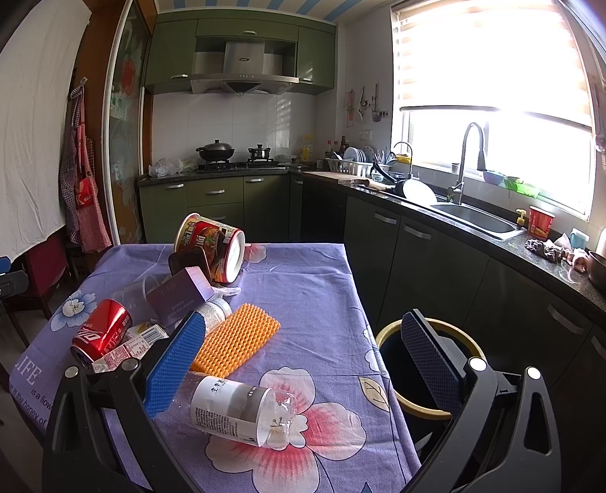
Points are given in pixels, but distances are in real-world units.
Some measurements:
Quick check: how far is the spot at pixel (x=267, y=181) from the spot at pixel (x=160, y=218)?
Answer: Approximately 37.3 in
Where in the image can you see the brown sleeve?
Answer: I can't see the brown sleeve here.
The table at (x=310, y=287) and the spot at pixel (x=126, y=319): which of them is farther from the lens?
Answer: The table at (x=310, y=287)
